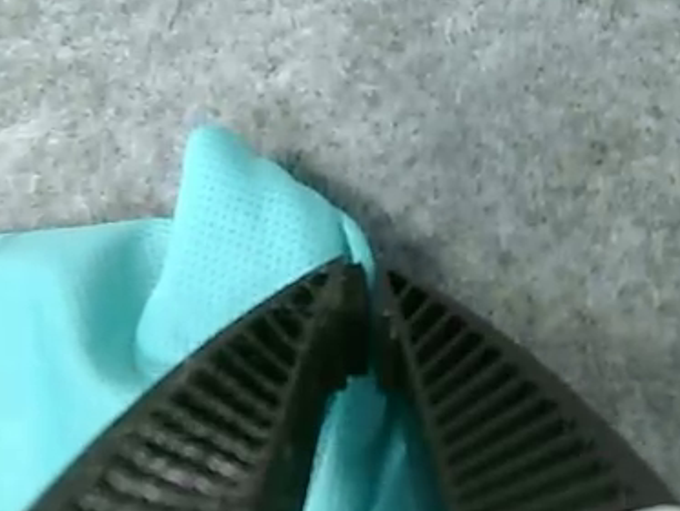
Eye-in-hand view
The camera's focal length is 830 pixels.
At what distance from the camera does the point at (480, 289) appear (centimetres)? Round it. About 13 centimetres from the camera.
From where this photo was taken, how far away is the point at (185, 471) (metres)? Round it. The camera is 0.09 metres from the point at (185, 471).
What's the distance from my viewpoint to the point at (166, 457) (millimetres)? Roughly 96 millimetres.
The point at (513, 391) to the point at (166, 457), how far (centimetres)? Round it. I get 4 centimetres.
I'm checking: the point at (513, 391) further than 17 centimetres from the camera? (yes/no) No
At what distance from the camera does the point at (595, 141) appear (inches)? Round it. Somewhere near 5 inches.
